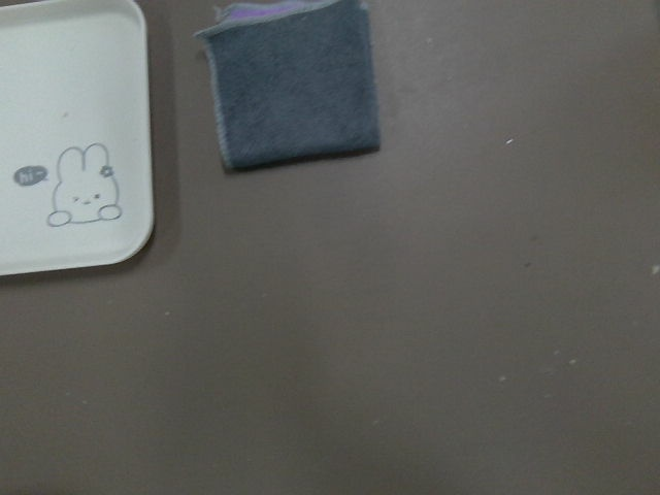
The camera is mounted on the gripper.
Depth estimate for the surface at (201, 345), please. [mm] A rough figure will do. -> 381 mm
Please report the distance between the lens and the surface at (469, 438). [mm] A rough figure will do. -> 367 mm
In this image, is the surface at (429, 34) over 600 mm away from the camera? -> no
